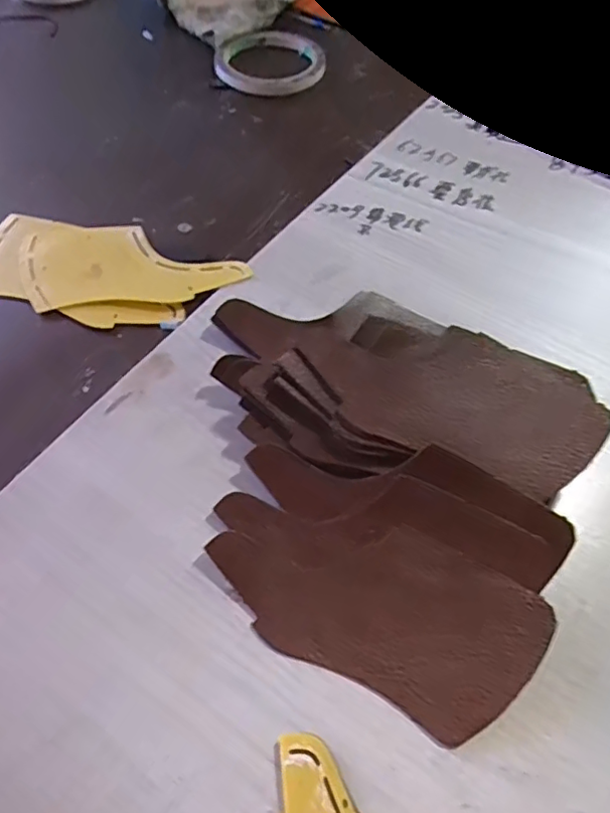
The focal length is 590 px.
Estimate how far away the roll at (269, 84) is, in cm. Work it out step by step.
Edge pixels: (213, 63), (326, 63)
Physical span ≈ 9.9 cm
Apparent span = 326 - 213 = 113 px
Distance from the camera = focal length · physical span / apparent span = 590 · 9.9 / 113 = 51.7 cm
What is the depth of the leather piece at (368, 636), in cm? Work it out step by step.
Edge pixels: (219, 534), (514, 698)
Physical span ≈ 14.2 cm
Apparent span = √((514 - 219)² + (698 - 534)²) = 338 px
Distance from the camera = focal length · physical span / apparent span = 590 · 14.2 / 338 = 24.8 cm
